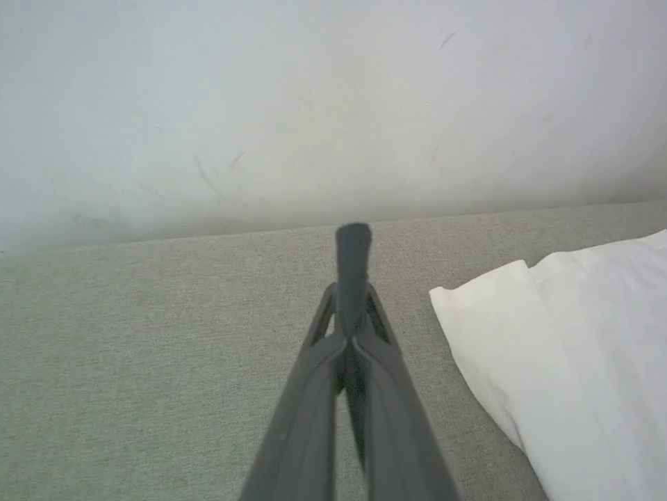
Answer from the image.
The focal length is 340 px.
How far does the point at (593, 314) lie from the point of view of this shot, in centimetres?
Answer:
26.9 centimetres
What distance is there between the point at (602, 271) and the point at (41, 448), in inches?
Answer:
18.0 inches
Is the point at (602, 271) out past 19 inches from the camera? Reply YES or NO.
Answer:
NO
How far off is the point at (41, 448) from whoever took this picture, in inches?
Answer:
8.7 inches
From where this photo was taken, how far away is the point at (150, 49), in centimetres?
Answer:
26.8 centimetres
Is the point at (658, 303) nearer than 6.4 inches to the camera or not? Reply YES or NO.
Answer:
NO
